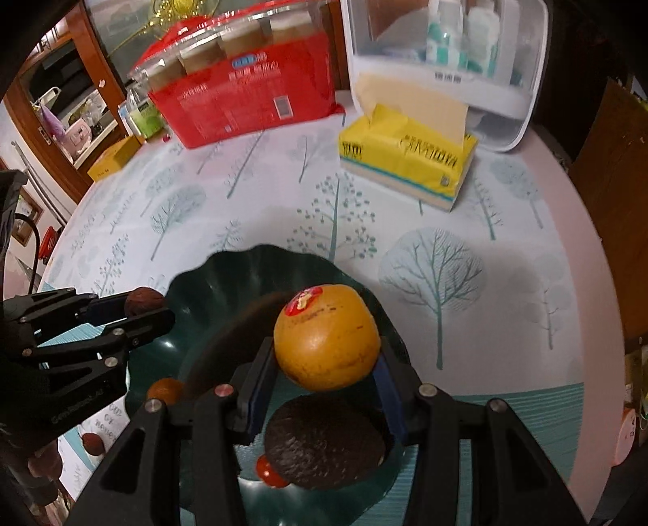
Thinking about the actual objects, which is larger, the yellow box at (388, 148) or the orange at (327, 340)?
the yellow box
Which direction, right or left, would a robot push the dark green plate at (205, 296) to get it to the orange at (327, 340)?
right
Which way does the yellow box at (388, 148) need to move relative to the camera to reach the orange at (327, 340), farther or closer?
closer
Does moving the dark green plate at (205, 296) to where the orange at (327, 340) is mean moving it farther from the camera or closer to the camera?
closer
